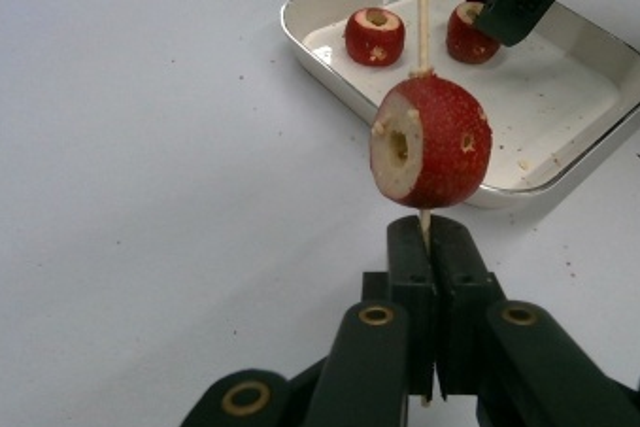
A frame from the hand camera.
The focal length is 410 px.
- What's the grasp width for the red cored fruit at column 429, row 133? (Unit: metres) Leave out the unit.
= 0.026
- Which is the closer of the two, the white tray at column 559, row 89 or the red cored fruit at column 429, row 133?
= red cored fruit
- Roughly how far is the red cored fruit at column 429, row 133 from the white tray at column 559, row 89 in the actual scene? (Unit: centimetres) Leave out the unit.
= 17.0
